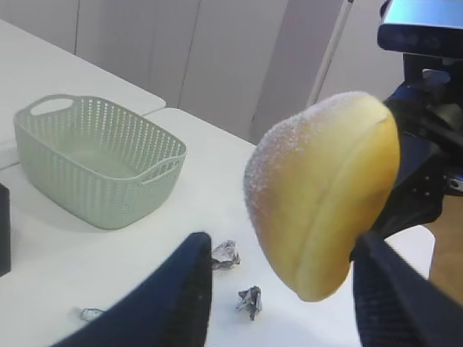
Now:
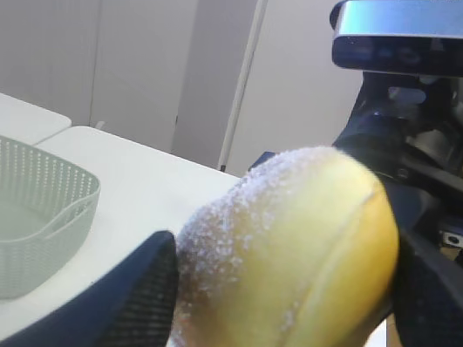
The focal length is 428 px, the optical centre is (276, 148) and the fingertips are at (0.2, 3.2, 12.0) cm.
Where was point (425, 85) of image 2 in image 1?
[447, 67]
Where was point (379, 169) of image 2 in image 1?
[406, 129]
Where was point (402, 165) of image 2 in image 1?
[422, 126]
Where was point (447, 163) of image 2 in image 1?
[458, 128]
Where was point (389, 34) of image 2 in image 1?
[418, 24]
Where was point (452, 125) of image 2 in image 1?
out of view
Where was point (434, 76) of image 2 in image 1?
[452, 58]
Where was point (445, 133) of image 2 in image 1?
[462, 107]
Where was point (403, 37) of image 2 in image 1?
[428, 27]
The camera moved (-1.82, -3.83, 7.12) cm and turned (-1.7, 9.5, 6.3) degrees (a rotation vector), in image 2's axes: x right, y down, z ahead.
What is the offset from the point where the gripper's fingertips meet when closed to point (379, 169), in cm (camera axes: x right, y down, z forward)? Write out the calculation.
Match in image 1: (406, 129)
Lens distortion: small
Without the rotation = (406, 129) rotated by (1.7, -9.5, -6.3) degrees = (328, 107)
Shift in y = 107 − 169 = -62 px
Pixels from centre = 107 − 148 = -41 px
Depth = (focal length × move down − pixels from centre × move ahead) ÷ shift = (428 × (-3.83) − (-41) × 7.12) ÷ (-62) = (-1639.24 − (-291.92)) ÷ (-62) = -1347.32 ÷ (-62) = 21.7 cm
Right of the camera = (x − centre x) × depth ÷ focal length = (379 − 276) × 21.7 ÷ 428 = 5.2 cm
Down from the camera = (y − centre y) × depth ÷ focal length = (169 − 148) × 21.7 ÷ 428 = 1.1 cm
From the fingertips = (right, down, depth) − fingertips = (5.2, 1.1, 21.7) − (0.2, 3.2, 12.0) = (5.0, -2.1, 9.7) cm
Between the fingers? no
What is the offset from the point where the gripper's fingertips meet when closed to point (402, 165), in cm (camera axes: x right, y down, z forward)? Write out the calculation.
Match in image 1: (422, 126)
Lens distortion: small
Without the rotation = (422, 126) rotated by (1.7, -9.5, -6.3) degrees = (343, 103)
Shift in y = 103 − 165 = -62 px
Pixels from centre = 103 − 148 = -45 px
Depth = (focal length × move down − pixels from centre × move ahead) ÷ shift = (428 × (-3.83) − (-45) × 7.12) ÷ (-62) = (-1639.24 − (-320.4)) ÷ (-62) = -1318.84 ÷ (-62) = 21.3 cm
Right of the camera = (x − centre x) × depth ÷ focal length = (402 − 276) × 21.3 ÷ 428 = 6.3 cm
Down from the camera = (y − centre y) × depth ÷ focal length = (165 − 148) × 21.3 ÷ 428 = 0.8 cm
From the fingertips = (right, down, depth) − fingertips = (6.3, 0.8, 21.3) − (0.2, 3.2, 12.0) = (6.1, -2.4, 9.3) cm
Between the fingers? no
